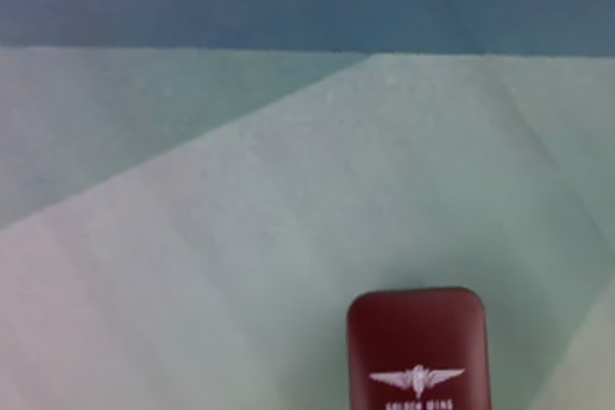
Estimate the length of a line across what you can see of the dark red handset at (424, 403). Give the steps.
True size ≈ 4.7 cm
Endpoints: (351, 408), (489, 400)
Size in pixels = √((489 - 351)² + (408 - 400)²) = 138 px
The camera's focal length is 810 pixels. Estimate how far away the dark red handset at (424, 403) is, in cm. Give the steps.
Depth = focal length · true size / size in pixels = 810 · 4.7 / 138 = 27.6 cm
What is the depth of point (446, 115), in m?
0.296
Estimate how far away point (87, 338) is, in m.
0.301
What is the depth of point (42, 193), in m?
0.296
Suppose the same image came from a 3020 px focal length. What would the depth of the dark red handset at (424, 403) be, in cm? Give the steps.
Depth = focal length · true size / size in pixels = 3020 · 4.7 / 138 = 102.9 cm
